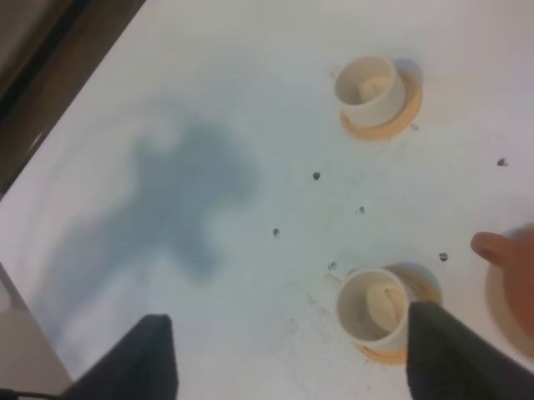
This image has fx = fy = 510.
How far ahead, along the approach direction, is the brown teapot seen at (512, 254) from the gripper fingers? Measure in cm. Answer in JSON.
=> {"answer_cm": 16.9}
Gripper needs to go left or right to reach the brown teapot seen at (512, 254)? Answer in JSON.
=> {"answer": "right"}
